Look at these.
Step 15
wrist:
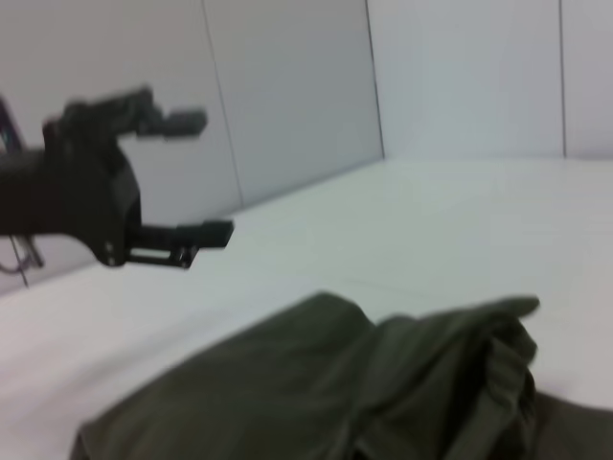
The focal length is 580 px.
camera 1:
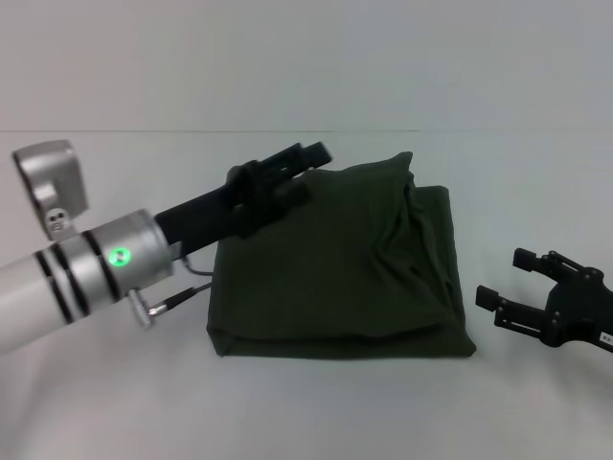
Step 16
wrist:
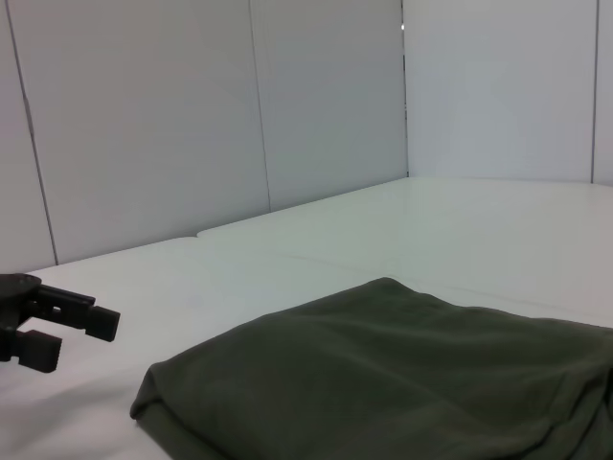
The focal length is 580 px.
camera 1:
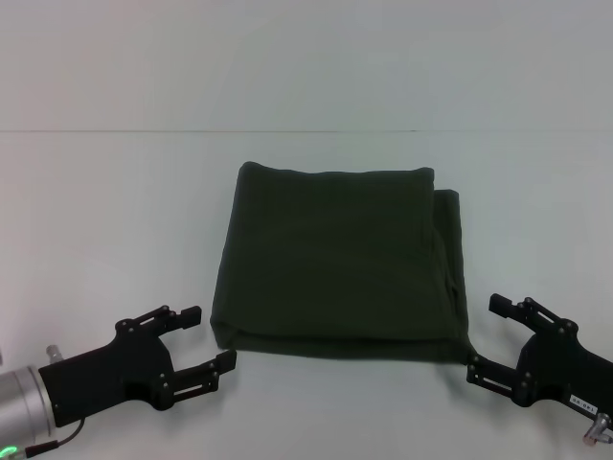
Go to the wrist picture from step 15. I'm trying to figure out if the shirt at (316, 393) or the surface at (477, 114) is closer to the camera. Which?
The shirt at (316, 393).
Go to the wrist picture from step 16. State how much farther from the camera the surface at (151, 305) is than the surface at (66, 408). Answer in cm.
20.4 cm.
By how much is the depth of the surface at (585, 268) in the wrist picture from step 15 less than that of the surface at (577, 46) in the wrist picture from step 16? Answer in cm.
46.0 cm.
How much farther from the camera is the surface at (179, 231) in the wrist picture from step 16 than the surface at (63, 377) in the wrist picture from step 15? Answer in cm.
44.2 cm.
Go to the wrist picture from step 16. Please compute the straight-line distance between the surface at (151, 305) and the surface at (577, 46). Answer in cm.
86.2 cm.
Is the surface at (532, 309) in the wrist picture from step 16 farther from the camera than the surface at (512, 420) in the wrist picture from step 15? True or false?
True.
